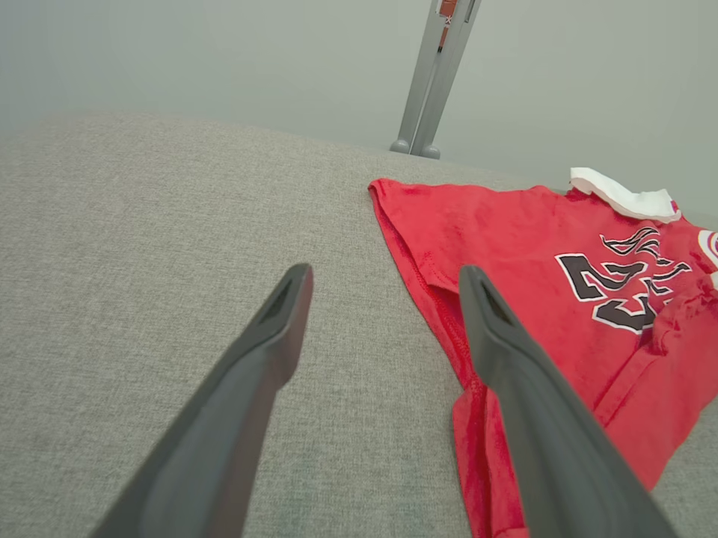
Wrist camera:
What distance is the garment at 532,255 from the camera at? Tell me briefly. It's 0.297 m away.
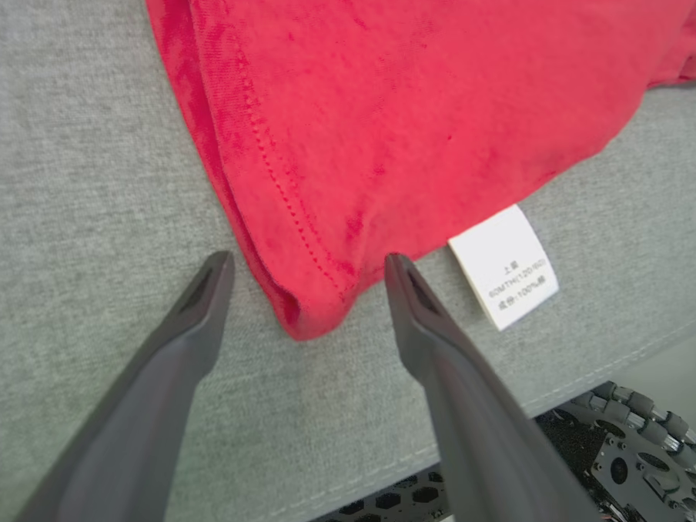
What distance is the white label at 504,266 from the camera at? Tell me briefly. It's 0.125 m away.
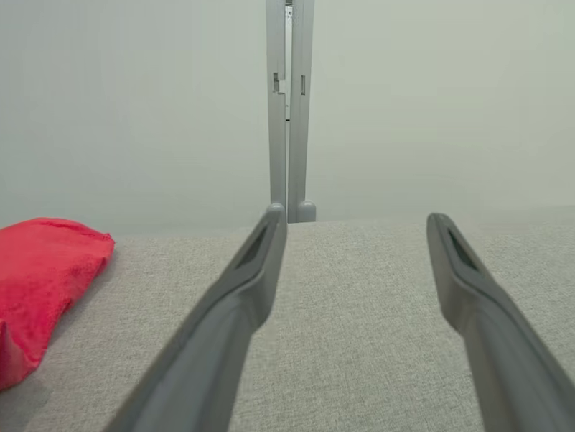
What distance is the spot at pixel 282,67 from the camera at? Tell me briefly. It's 0.637 m away.
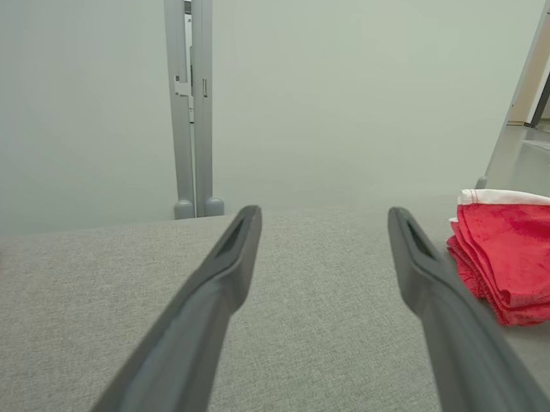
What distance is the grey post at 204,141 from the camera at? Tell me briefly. It's 0.694 m away.
